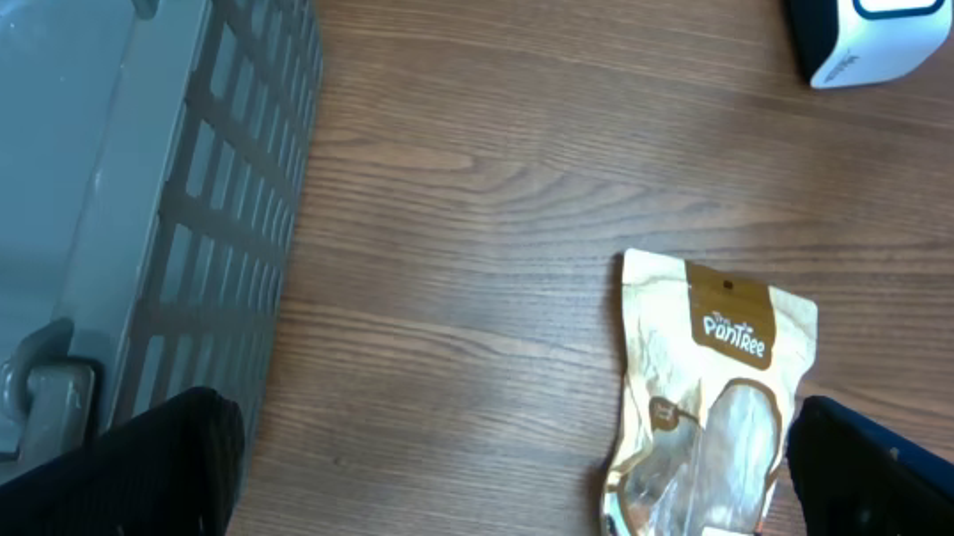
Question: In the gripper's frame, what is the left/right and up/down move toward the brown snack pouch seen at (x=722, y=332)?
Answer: right by 0.137 metres / down by 0.158 metres

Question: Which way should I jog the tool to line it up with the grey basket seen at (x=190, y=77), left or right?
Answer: left

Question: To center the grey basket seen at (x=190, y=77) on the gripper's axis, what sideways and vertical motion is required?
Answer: left by 0.090 metres / up by 0.037 metres

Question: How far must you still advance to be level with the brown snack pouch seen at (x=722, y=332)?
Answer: 0.230 metres

